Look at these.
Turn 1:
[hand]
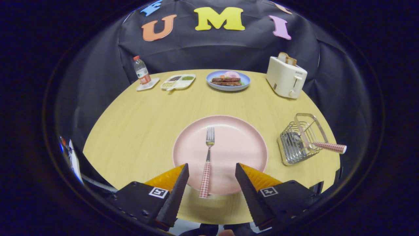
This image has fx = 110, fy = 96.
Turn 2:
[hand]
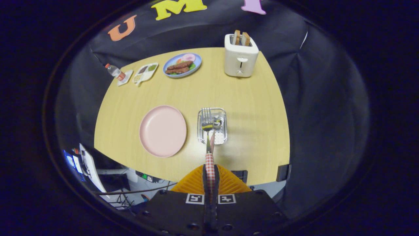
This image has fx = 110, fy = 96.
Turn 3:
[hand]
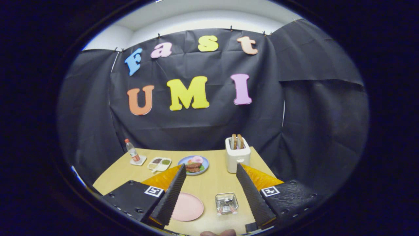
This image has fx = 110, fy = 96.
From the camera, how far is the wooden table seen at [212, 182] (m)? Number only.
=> 0.47
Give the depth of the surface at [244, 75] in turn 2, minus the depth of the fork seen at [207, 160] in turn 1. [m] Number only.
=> 0.20
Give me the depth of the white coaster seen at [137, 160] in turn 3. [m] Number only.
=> 0.56
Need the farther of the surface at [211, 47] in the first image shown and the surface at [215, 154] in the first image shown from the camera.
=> surface at [211, 47] in the first image shown
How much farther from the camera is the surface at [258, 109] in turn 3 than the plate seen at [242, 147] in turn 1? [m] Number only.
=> 0.66
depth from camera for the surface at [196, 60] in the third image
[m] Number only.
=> 0.82
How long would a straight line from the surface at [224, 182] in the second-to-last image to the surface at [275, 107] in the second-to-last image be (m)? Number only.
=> 0.40
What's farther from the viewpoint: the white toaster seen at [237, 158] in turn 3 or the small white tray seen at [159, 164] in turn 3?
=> small white tray
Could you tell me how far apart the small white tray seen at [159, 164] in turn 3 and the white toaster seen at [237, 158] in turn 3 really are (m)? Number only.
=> 0.51
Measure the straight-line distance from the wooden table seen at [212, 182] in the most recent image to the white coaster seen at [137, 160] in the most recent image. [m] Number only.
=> 0.55
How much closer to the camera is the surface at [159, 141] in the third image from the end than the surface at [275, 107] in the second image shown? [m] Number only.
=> 0.13
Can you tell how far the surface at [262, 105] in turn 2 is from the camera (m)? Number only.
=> 0.38
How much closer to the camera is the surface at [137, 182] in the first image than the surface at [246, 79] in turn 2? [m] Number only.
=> 0.36
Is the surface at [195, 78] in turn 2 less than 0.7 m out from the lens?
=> yep
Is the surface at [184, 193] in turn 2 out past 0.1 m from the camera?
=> nope
